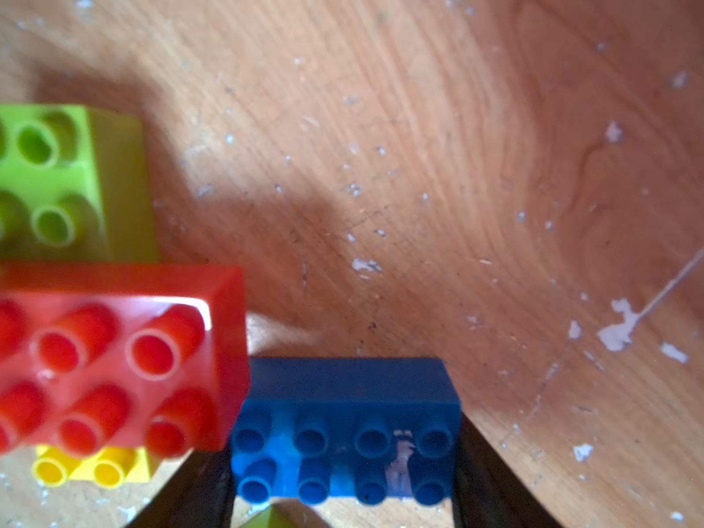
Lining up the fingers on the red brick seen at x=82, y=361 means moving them five centimetres to the left and five centimetres up.
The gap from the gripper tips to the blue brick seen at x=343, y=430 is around two centimetres.
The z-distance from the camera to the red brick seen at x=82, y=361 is five centimetres.
